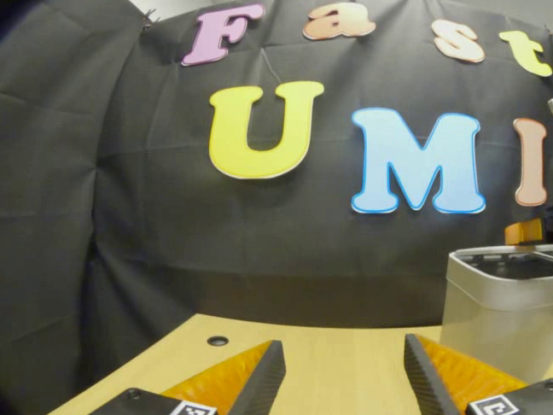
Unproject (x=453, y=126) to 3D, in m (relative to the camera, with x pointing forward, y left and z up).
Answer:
(0.698, -0.543, 0.307)

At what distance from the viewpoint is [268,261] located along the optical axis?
2.668ft

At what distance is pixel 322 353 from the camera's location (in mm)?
606

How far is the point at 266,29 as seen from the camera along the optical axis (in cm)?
86.4

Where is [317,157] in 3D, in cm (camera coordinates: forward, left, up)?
(78.8, -11.6, 16.9)

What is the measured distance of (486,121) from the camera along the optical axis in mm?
681

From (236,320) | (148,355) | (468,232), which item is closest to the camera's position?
(148,355)

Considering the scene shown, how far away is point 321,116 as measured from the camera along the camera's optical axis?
0.792 meters

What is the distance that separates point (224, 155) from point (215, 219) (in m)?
0.228

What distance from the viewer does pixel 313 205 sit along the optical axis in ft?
2.580

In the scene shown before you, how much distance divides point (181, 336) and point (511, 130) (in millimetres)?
1344

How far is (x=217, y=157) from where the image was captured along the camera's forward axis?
0.851 m

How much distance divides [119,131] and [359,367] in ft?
4.040

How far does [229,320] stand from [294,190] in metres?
0.534

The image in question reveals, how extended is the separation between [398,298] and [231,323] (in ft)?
1.798

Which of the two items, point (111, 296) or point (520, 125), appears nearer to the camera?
point (520, 125)

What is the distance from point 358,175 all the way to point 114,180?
911 mm

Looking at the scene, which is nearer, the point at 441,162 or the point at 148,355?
the point at 148,355

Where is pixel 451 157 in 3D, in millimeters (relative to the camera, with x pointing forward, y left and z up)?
(700, -528, 187)

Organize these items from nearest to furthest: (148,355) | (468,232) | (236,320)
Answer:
(148,355) < (468,232) < (236,320)

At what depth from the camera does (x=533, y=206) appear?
0.637 m

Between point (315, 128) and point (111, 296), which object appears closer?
point (315, 128)

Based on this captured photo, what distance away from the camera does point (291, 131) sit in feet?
2.643
